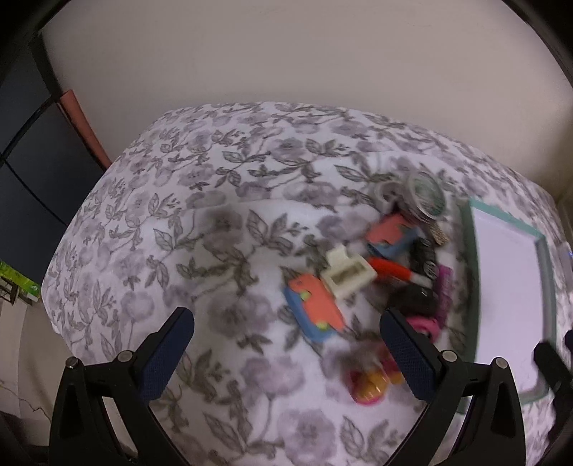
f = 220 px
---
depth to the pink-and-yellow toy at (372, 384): 15.3 cm
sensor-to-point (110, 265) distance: 29.0 cm
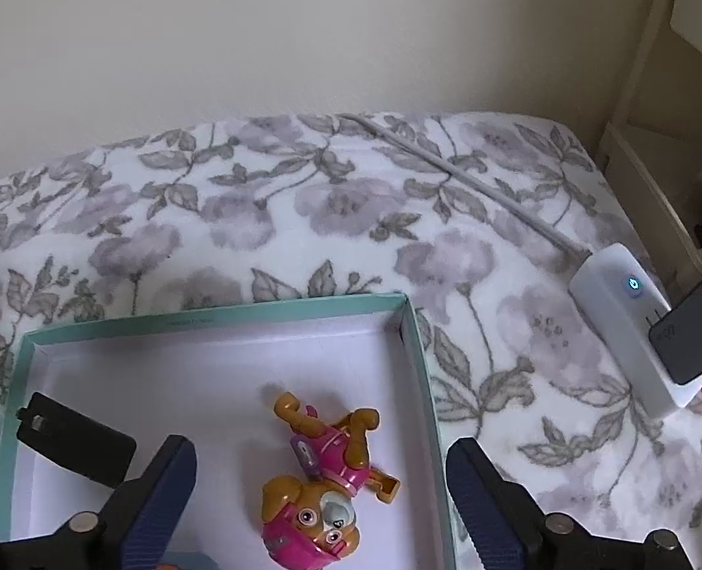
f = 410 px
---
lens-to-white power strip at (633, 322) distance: 20.5 cm
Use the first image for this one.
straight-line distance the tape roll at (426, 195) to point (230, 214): 26.2 cm
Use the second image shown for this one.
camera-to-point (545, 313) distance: 23.8 cm
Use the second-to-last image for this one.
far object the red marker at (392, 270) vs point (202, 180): point (202, 180)
